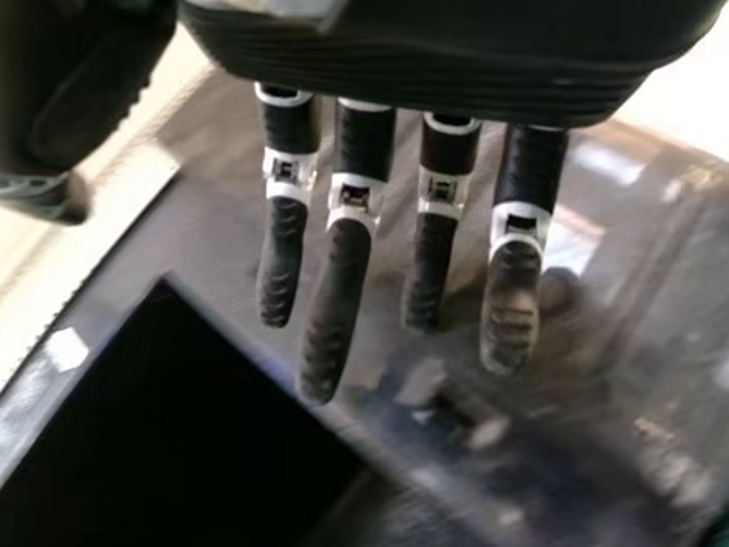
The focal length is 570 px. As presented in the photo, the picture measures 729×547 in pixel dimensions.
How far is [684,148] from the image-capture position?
0.534 feet

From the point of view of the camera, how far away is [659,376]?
14.3cm

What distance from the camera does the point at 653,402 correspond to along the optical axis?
142mm

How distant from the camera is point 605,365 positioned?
15.0 centimetres

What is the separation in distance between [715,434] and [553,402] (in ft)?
0.155

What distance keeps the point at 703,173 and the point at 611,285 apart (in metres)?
0.049

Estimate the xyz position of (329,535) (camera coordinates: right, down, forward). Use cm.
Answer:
(-3.1, 21.8, 44.8)

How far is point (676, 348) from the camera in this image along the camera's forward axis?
14.4 centimetres

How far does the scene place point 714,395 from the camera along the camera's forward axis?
136 mm

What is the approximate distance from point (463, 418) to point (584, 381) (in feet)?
0.139

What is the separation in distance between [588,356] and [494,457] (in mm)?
44

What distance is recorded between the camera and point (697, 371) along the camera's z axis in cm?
13.9

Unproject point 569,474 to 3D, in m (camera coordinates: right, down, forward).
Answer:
(0.060, 0.061, 0.157)

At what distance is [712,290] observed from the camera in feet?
0.473

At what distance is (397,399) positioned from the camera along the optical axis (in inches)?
7.35

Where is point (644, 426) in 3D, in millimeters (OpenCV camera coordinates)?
(76, 43, 142)

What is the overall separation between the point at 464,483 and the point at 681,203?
0.359ft

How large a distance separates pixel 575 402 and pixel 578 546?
44 millimetres
